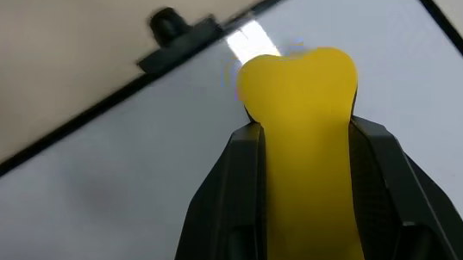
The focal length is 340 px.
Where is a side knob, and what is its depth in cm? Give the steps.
Location: (169, 26)
Edge pixels: (153, 35), (180, 16)
Apparent span = √((180 − 153)² + (35 − 16)²) = 33 px
Actual span ≈ 1.2 cm
Distance from the camera = focal length × actual span ÷ apparent span = 340 × 1.2 ÷ 33 = 12.4 cm
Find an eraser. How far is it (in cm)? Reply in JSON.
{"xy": [302, 153], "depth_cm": 9.4}
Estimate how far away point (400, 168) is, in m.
0.07
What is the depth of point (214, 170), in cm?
7.5
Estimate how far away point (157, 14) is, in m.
0.12
